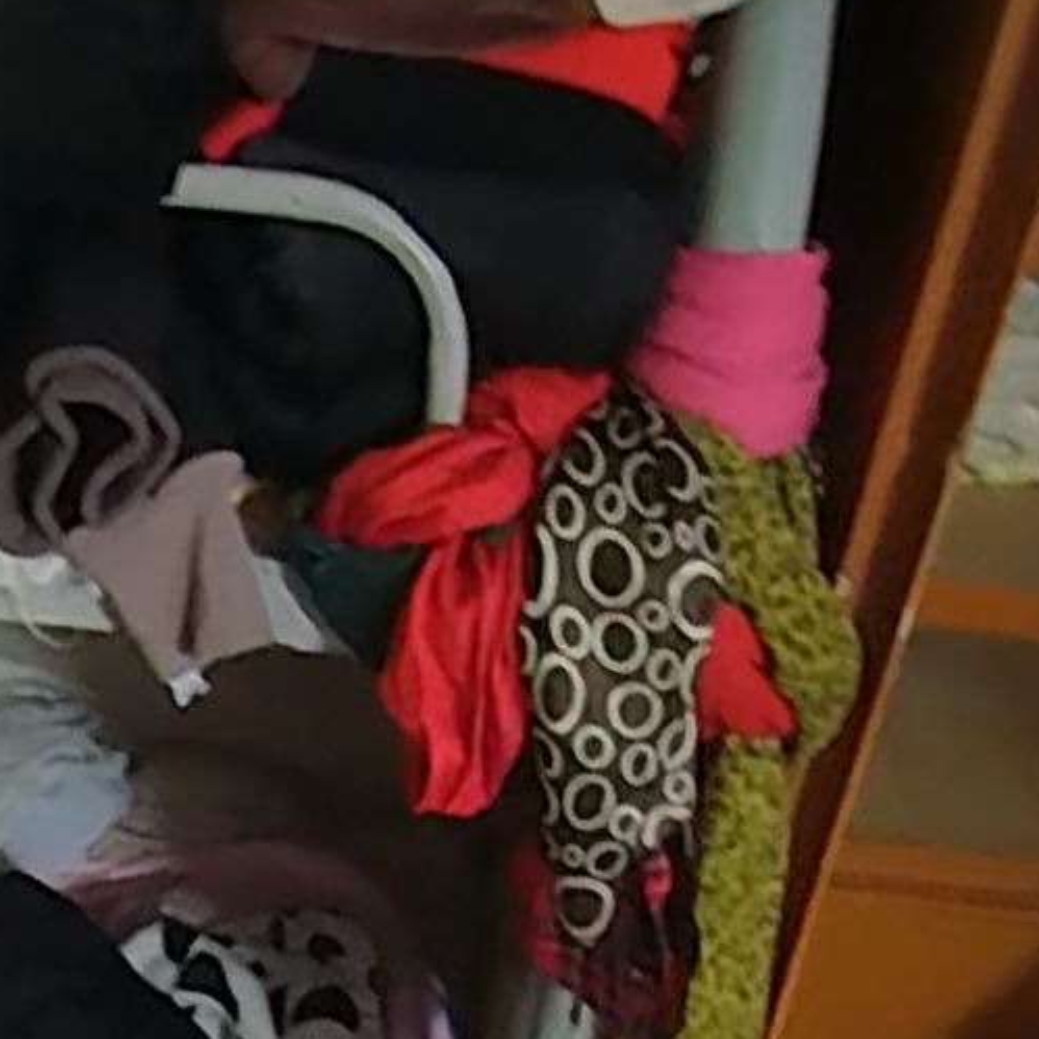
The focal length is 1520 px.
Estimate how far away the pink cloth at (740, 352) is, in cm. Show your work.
Edges: (758, 251), (758, 457)
Actual span ≈ 9.2 cm
Apparent span = 457 - 251 = 206 px
Distance = focal length * actual span / apparent span = 1520 * 9.2 / 206 = 67.9 cm
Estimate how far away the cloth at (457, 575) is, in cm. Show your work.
Edges: (524, 368), (419, 813)
Actual span ≈ 20.8 cm
Apparent span = sqrt((524 - 419)^2 + (813 - 368)^2) = 457 px
Distance = focal length * actual span / apparent span = 1520 * 20.8 / 457 = 69.2 cm
